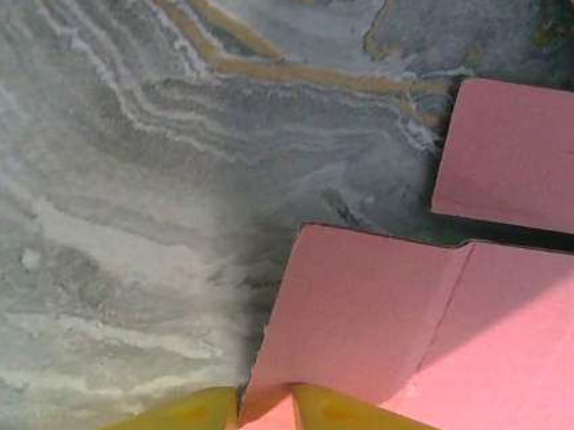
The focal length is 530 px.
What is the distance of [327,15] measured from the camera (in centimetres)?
7.4

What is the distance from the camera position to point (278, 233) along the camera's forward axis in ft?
0.280

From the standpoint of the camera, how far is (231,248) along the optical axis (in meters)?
0.083

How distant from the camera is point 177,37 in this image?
0.217ft

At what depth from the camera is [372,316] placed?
84mm

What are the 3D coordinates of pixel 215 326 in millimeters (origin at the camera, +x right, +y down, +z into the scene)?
(-12, 18, 87)

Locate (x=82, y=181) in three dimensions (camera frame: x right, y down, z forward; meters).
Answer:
(-0.027, -0.004, 0.068)

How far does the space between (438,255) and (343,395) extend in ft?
0.088

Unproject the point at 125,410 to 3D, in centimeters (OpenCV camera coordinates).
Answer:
(-2.7, 3.2, 8.7)

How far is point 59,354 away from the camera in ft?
0.253

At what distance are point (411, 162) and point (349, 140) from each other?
0.54 inches

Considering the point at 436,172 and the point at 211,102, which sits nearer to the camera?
the point at 211,102

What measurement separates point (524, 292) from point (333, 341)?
0.032m

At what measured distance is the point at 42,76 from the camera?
6.1 cm

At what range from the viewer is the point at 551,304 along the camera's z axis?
0.089 m

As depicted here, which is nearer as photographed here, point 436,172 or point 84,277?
point 84,277

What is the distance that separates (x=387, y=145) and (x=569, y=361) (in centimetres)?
5.0

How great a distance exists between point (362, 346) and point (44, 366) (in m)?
0.049

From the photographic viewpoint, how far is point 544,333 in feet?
0.299

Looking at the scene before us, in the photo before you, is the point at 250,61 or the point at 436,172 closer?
the point at 250,61

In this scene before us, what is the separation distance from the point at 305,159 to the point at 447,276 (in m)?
0.028
